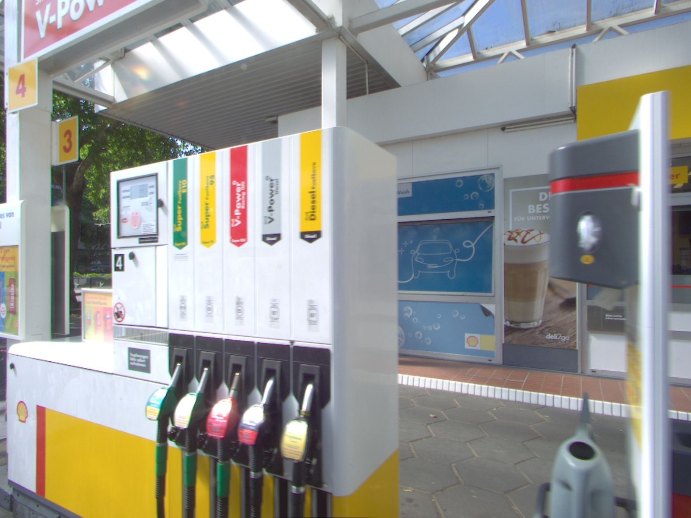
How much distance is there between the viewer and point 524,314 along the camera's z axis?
612 centimetres

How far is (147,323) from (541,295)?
1057cm

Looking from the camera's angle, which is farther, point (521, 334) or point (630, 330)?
point (521, 334)

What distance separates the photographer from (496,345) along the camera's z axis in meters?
6.30

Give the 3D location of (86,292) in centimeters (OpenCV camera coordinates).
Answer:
(-160, 20, 253)

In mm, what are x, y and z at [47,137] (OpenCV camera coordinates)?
(-2107, -824, 2903)

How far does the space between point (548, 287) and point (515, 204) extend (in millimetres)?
1213

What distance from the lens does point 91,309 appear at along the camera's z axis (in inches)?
98.6

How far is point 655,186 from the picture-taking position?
5488 mm

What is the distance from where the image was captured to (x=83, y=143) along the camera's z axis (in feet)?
9.52

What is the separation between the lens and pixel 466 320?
651cm

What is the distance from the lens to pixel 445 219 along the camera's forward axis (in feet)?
21.8

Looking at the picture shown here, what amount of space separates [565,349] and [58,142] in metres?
6.12

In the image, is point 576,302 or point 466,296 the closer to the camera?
point 576,302

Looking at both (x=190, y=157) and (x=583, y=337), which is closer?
(x=190, y=157)

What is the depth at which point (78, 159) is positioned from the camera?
9.12ft

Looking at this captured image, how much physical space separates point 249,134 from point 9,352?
9.07 meters

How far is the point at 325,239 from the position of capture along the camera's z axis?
65.8 inches

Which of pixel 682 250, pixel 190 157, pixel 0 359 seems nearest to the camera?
pixel 682 250

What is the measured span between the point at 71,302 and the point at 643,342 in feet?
20.7

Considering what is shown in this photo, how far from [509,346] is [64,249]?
557cm

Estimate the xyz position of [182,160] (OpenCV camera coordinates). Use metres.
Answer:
(-0.68, -0.40, 1.75)

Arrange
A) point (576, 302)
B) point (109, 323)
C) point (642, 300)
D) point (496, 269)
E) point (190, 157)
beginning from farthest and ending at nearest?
point (109, 323) → point (496, 269) → point (576, 302) → point (642, 300) → point (190, 157)
